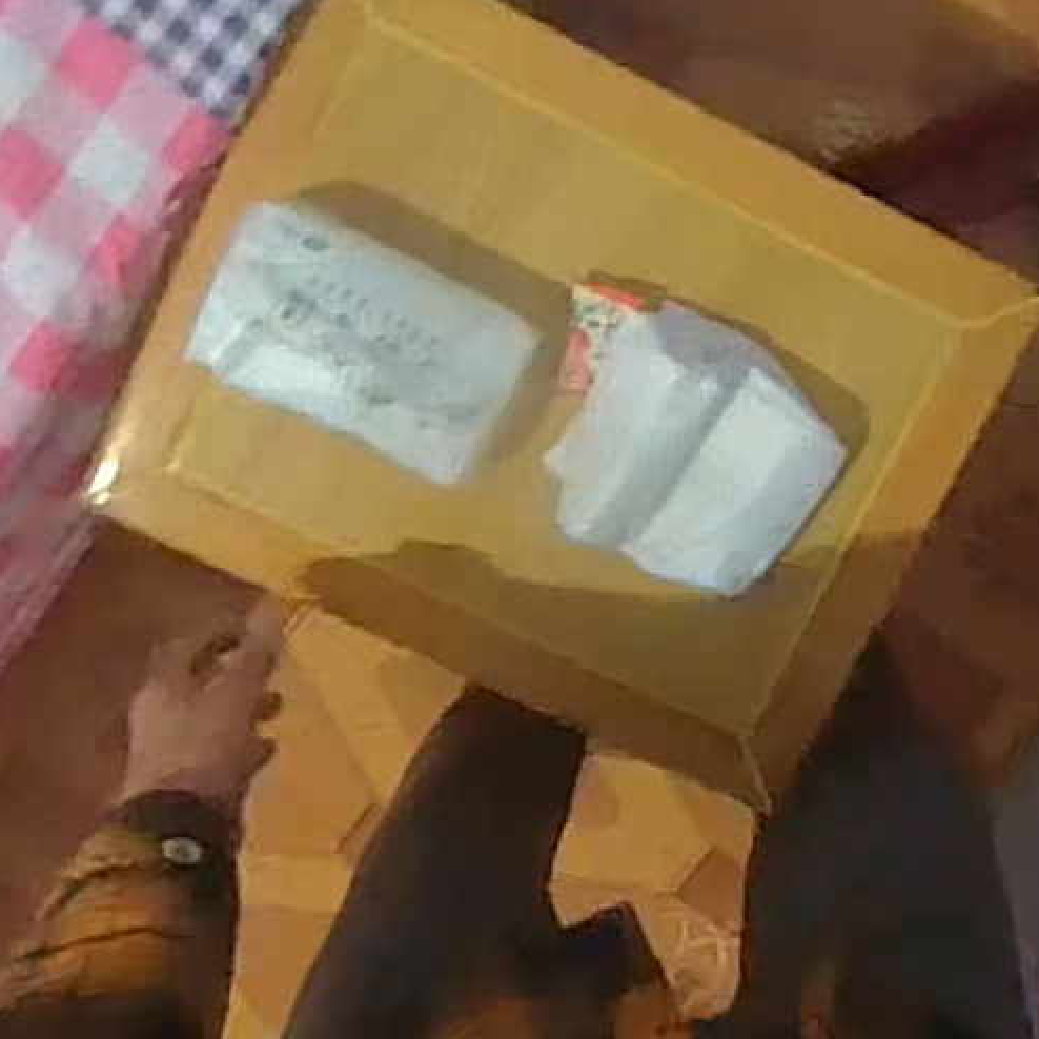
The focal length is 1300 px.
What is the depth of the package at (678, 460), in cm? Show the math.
Edge pixels: (574, 332), (848, 457)
True span ≈ 15.9 cm
Apparent span = √((848 - 574)² + (457 - 332)²) = 301 px
Distance from the camera = focal length × true span / apparent span = 1300 × 15.9 / 301 = 68.7 cm
